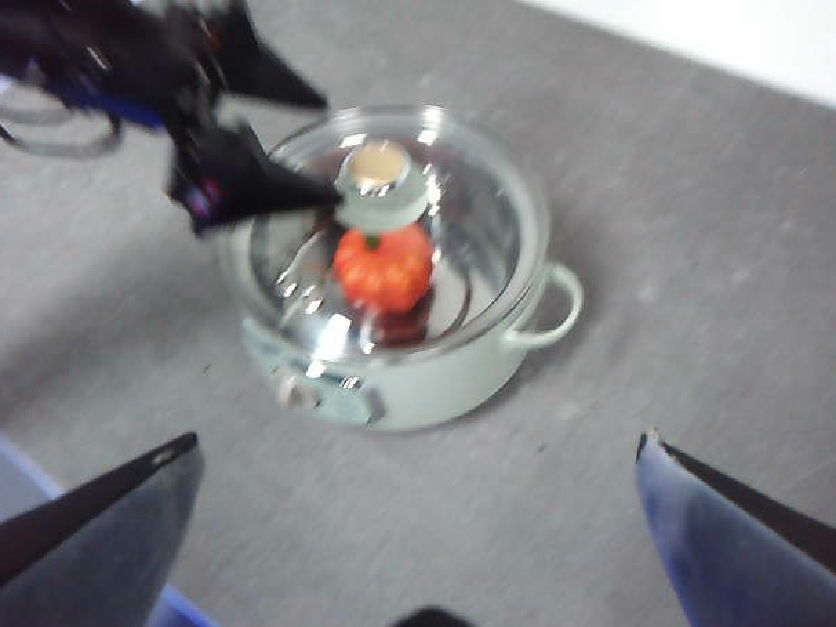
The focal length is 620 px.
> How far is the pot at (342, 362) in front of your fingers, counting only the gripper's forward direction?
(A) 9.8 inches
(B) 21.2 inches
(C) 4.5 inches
(A) 9.8 inches
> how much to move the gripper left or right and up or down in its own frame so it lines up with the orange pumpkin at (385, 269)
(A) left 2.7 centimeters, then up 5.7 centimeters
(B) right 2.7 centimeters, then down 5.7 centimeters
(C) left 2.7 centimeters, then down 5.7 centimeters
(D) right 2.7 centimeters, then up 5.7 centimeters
(C) left 2.7 centimeters, then down 5.7 centimeters
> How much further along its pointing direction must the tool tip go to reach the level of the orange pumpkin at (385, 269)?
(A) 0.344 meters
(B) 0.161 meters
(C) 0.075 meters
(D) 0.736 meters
(A) 0.344 meters
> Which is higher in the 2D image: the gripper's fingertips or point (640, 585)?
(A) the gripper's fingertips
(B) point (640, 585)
(A) the gripper's fingertips
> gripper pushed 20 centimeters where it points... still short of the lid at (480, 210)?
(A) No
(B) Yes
(B) Yes
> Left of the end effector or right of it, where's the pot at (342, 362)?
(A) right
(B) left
(B) left
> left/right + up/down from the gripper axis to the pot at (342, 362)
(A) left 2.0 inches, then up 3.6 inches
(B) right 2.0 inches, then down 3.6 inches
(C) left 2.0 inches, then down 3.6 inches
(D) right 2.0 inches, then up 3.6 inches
(C) left 2.0 inches, then down 3.6 inches
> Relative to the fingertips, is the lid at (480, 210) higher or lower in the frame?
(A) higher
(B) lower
(A) higher
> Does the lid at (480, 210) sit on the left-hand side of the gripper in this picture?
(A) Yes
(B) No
(B) No
